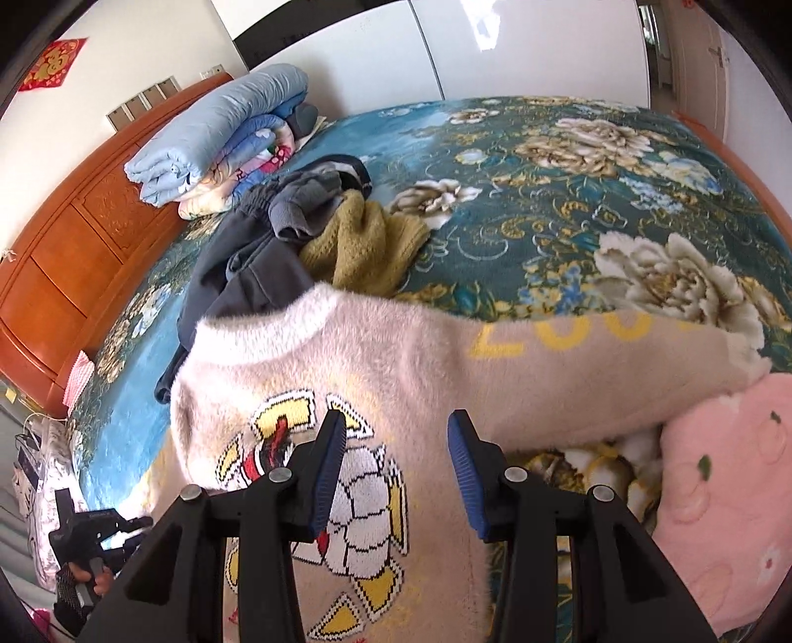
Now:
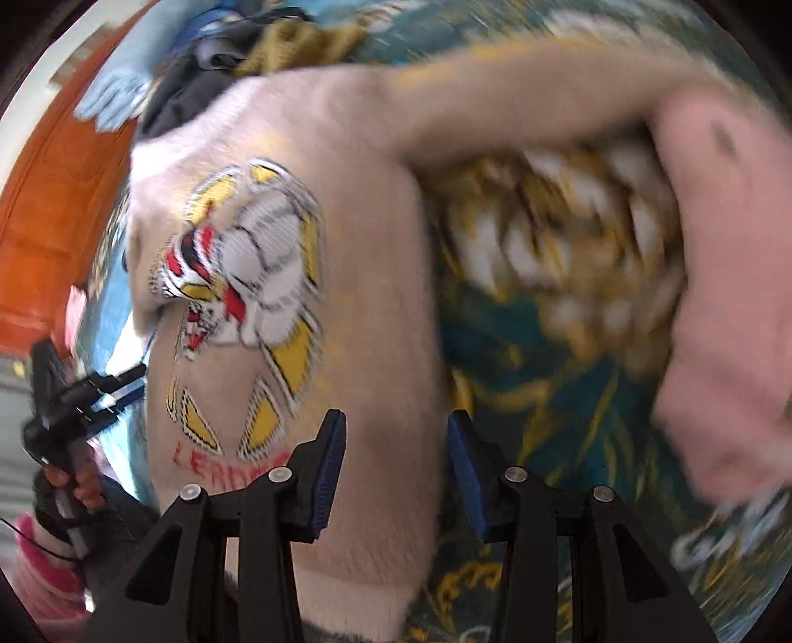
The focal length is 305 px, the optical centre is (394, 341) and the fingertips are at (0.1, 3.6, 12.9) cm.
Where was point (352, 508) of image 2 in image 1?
out of view
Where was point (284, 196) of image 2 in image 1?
[373, 458]
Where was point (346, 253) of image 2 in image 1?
[430, 526]
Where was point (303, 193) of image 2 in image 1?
[388, 459]
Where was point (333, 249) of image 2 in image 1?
[416, 518]
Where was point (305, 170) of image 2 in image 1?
[389, 436]
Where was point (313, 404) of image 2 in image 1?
[393, 618]
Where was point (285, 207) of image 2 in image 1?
[374, 469]
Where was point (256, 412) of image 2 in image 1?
[335, 613]
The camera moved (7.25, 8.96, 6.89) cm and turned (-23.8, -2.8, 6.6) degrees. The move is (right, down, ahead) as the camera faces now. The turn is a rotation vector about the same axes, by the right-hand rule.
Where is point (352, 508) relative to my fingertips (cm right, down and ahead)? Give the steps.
Same point in image 1: out of view, so can't triangulate
Depth by eye ≈ 13.5 cm
Right of the camera ≈ -2.1 cm
Down from the camera ≈ 8.4 cm
Offset = (right, down, depth) − fingertips = (-2.1, 8.4, 13.5) − (0.1, 3.6, 12.9) = (-2.2, 4.8, 0.6) cm
Between the fingers? no
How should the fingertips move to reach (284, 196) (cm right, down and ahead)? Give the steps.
Same point in image 1: (373, 458)
Lens distortion: too large to triangulate
Depth by eye ≈ 17.4 cm
Right of the camera ≈ -7.2 cm
Down from the camera ≈ -9.5 cm
Offset = (right, down, depth) − fingertips = (-7.2, -9.5, 17.4) − (0.1, 3.6, 12.9) = (-7.3, -13.1, 4.5) cm
Between the fingers? no
